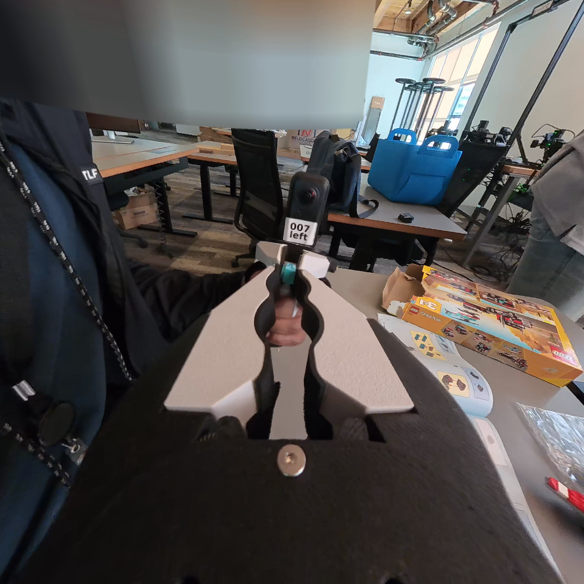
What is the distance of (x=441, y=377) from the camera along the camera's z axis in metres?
0.348

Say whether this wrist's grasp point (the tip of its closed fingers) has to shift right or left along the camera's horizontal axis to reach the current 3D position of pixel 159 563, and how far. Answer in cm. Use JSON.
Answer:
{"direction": "left", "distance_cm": 1.9}

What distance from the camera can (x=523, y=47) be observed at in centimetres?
333.7

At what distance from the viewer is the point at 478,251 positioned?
2.752 meters

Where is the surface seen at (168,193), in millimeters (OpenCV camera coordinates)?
(-1707, -1351, 3374)

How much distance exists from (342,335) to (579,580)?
1.220ft

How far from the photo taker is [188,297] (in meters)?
0.338

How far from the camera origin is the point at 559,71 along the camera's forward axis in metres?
2.841

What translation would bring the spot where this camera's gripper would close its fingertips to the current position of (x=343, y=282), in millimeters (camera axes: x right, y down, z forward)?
(126, -9, 438)

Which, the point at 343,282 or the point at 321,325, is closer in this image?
the point at 321,325

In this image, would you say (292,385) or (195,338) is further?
(292,385)

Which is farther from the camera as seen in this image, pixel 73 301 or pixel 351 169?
pixel 351 169

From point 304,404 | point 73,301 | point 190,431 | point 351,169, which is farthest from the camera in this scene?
point 351,169

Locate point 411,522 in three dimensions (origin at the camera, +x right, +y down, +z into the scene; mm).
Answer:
(21, 40, 43)

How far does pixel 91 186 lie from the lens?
0.261 meters

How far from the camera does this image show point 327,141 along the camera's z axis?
1085mm

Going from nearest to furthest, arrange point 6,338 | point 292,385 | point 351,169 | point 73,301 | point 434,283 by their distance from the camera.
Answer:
point 6,338, point 73,301, point 292,385, point 434,283, point 351,169

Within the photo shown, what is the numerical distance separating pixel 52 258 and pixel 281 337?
21.2cm

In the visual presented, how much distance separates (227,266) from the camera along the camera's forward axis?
2031 mm

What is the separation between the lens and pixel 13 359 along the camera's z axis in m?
0.171

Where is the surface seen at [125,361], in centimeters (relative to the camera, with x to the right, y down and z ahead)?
(-20.8, 8.6, 30.5)

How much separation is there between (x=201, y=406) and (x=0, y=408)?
0.681ft

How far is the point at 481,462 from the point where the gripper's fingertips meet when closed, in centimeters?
12.0

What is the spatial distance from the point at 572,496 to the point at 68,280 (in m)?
0.543

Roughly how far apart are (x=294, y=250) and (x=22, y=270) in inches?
8.53

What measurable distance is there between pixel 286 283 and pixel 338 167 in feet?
3.062

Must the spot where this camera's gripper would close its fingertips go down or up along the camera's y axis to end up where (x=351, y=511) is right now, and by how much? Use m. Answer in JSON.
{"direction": "down", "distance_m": 0.054}
